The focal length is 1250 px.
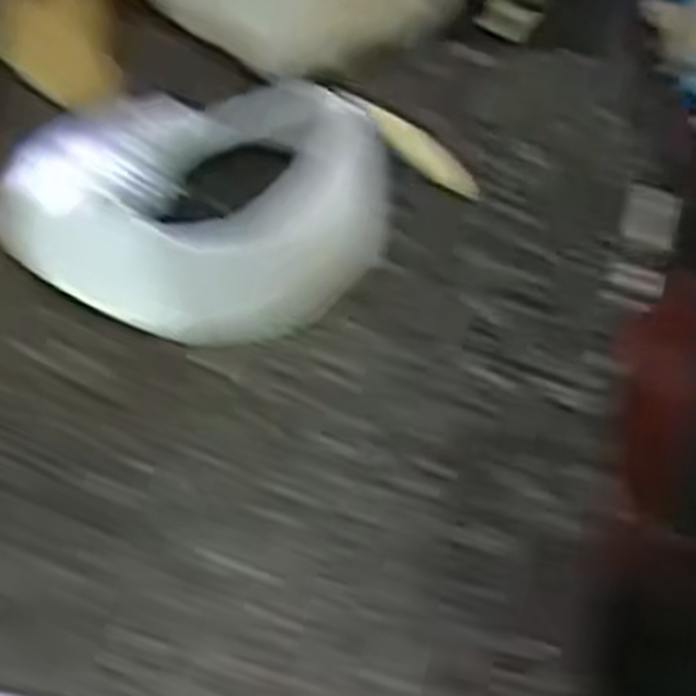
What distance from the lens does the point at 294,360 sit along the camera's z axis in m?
0.492

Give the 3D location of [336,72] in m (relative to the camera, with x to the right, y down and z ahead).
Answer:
(-0.006, -0.135, 0.610)

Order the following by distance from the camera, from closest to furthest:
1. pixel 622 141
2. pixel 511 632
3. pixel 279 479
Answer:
pixel 511 632
pixel 279 479
pixel 622 141

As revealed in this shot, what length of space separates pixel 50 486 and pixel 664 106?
377mm

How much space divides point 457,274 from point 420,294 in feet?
0.064

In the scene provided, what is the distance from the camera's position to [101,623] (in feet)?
1.394

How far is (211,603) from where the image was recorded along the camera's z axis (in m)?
0.428

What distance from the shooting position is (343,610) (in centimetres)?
42.1

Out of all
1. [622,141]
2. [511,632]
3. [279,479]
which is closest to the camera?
[511,632]

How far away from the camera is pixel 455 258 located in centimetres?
52.5

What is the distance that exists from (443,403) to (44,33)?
29.7 centimetres

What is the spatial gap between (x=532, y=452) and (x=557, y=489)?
0.017 m

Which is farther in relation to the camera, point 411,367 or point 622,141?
point 622,141

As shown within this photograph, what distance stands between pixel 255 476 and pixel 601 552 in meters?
0.126

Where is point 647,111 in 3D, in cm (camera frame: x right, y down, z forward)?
(14.9, -11.8, 62.1)

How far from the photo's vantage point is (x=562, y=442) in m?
0.457

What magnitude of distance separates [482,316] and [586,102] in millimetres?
137

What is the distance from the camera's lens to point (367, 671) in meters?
0.408

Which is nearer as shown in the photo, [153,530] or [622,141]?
[153,530]

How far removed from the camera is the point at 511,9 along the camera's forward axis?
63.9 cm

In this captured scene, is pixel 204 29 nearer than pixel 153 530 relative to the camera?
No

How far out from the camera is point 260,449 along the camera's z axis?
0.465m

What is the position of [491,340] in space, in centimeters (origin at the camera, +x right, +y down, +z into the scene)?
(5.6, -0.3, 49.1)
